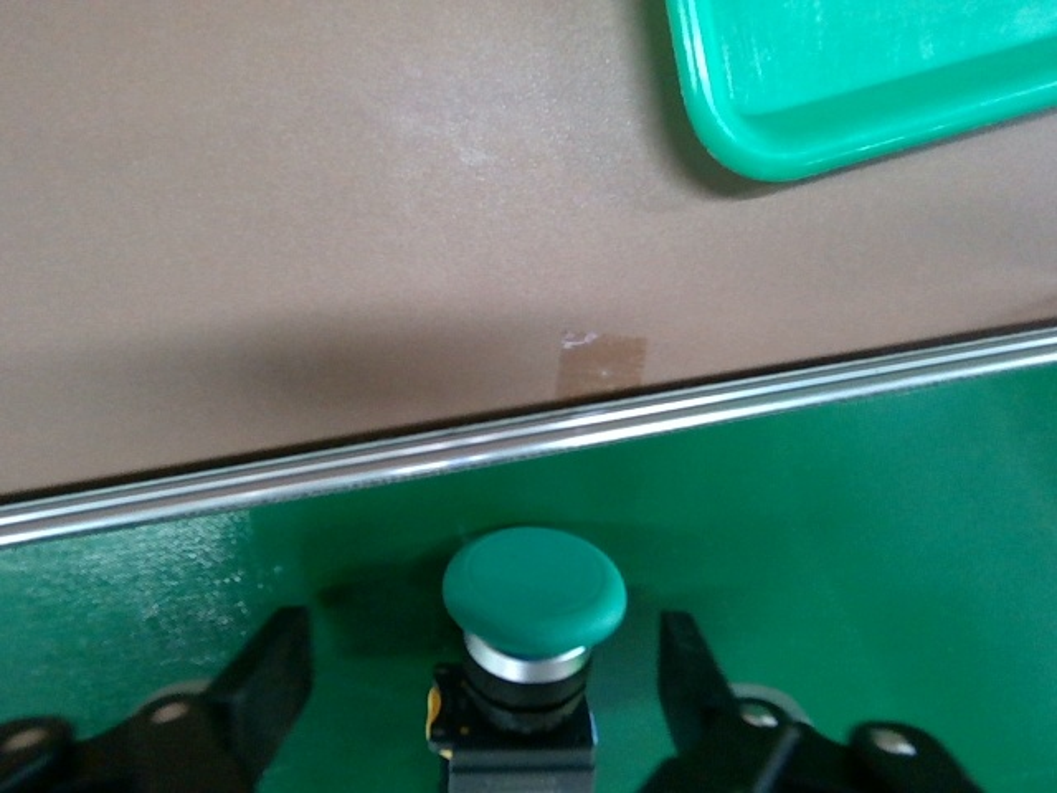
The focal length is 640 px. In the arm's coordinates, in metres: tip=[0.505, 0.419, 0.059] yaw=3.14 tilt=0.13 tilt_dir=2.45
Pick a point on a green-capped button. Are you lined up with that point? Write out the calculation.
Green-capped button: at (532, 595)
Spot straight below the gripper: (490, 631)
Gap right in the image ≈ 0.009 m
Gap up in the image ≈ 0.021 m
Image right, in the arm's axes = (cos(yaw), sin(yaw)) = (cos(3.14), sin(3.14)) = (-1.000, 0.002)
Image up, in the arm's axes = (-sin(yaw), cos(yaw)) = (-0.002, -1.000)
Move = gap right × image right + gap up × image up = 0.009 × (-1.000, 0.002) + 0.021 × (-0.002, -1.000) = (-0.009, -0.021) m
New position = tip + move = (0.505, 0.419) + (-0.009, -0.021) = (0.496, 0.398) m
Length of the move = √((-0.009)² + (-0.021)²) = 0.023 m
Lined up (within 0.02 m)? 0.023 ≥ 0.02, so no
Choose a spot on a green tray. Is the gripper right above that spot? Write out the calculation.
Green tray: at (859, 83)
Spot straight below the gripper: (490, 631)
Gap right in the image ≈ 0.127 m
Gap up in the image ≈ 0.150 m
Image right, in the arm's axes = (cos(yaw), sin(yaw)) = (cos(3.14), sin(3.14)) = (-1.000, 0.002)
Image up, in the arm's axes = (-sin(yaw), cos(yaw)) = (-0.002, -1.000)
Move = gap right × image right + gap up × image up = 0.127 × (-1.000, 0.002) + 0.150 × (-0.002, -1.000) = (-0.127, -0.150) m
New position = tip + move = (0.505, 0.419) + (-0.127, -0.150) = (0.378, 0.269) m
Length of the move = √((-0.127)² + (-0.150)²) = 0.197 m
Lined up (within 0.02 m)? 0.197 ≥ 0.02, so no
